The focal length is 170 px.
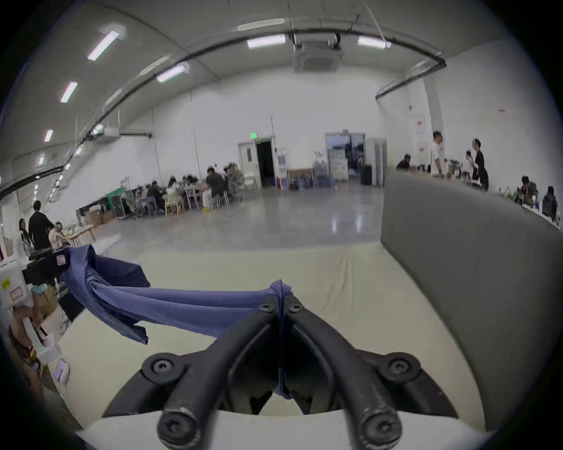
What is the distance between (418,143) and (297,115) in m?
5.265

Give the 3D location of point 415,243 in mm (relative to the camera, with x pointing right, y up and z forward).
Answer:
(641, -90, 643)

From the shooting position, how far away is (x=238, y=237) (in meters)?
2.862

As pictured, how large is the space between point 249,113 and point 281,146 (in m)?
1.871

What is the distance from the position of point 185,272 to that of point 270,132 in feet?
20.871

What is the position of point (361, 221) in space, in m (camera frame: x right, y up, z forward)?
(1.515, 0.067, 2.993)

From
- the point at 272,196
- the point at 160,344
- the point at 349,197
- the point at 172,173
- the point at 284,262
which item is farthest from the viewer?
the point at 172,173

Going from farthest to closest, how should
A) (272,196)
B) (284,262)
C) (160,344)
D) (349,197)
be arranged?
1. (272,196)
2. (349,197)
3. (284,262)
4. (160,344)

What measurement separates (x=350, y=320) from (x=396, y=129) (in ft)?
26.068

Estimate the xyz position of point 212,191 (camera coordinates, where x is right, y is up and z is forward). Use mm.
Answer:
(-1906, 931, 4375)

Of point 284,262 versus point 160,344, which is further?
point 284,262

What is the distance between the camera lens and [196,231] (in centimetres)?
325.3

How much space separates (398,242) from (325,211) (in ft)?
9.671

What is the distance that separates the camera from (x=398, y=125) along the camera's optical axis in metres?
5.247

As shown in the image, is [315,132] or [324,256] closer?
[324,256]

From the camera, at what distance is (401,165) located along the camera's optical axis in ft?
12.730

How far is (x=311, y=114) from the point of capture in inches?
220.33

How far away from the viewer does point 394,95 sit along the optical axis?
4.725 meters

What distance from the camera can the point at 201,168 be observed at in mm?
6640

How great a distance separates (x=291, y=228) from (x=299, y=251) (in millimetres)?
1888

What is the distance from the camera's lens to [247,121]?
230.13 inches

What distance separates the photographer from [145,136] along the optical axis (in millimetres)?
6079

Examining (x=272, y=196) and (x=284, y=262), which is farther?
(x=272, y=196)
